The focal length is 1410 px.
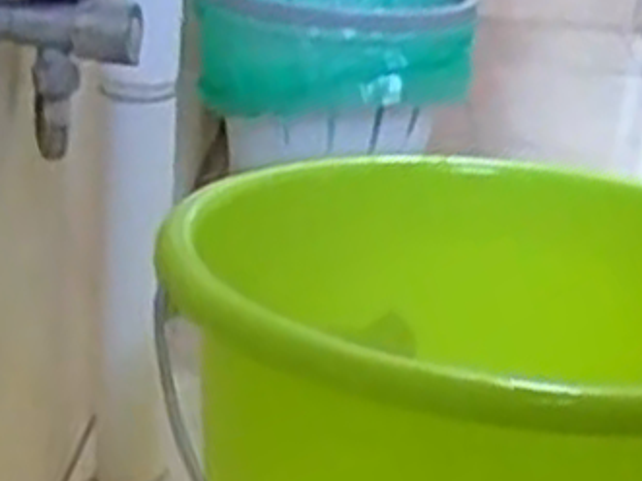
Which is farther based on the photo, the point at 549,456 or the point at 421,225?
the point at 421,225

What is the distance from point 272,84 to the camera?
125.1 cm

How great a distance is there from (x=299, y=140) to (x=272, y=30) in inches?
4.00

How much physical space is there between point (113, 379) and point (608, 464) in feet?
1.42

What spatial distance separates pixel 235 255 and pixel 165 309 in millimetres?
105

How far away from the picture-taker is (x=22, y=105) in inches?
30.43

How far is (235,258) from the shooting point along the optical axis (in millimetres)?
683

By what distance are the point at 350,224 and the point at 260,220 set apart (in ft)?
0.19

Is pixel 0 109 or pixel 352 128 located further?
pixel 352 128

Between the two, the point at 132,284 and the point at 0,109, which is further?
the point at 132,284

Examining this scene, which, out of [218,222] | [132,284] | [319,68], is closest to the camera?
[218,222]

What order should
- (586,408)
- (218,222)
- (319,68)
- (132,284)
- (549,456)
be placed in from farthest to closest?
1. (319,68)
2. (132,284)
3. (218,222)
4. (549,456)
5. (586,408)

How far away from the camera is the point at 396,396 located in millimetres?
518

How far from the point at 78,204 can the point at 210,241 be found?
17.6 cm

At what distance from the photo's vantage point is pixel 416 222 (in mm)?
748

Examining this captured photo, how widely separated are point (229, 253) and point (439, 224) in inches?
5.09

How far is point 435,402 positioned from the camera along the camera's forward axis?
19.75 inches

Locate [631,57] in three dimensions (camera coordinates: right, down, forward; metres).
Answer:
(0.540, -0.319, 2.446)

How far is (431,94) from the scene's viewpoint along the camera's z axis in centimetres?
127.9

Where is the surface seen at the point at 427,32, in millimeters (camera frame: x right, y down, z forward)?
(96, -187, 1271)

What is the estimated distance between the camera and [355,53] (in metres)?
1.23

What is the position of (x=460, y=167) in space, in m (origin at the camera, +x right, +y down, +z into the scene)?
(0.076, -0.039, 0.764)

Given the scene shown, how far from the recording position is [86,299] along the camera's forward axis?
91.6 centimetres
